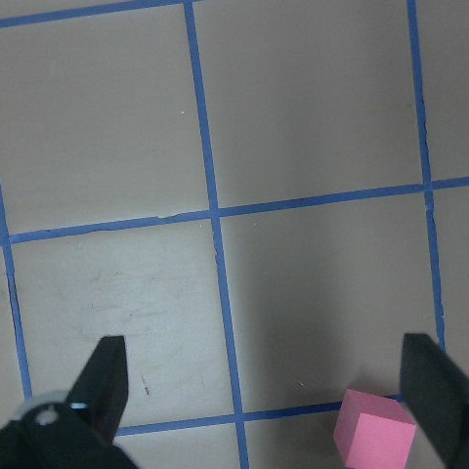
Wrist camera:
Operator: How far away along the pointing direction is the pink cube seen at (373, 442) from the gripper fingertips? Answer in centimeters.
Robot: roughly 27 centimeters
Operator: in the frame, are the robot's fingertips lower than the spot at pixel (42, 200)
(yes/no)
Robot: yes
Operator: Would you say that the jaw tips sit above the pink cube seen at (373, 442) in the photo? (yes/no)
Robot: yes
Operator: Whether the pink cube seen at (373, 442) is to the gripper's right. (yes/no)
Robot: yes
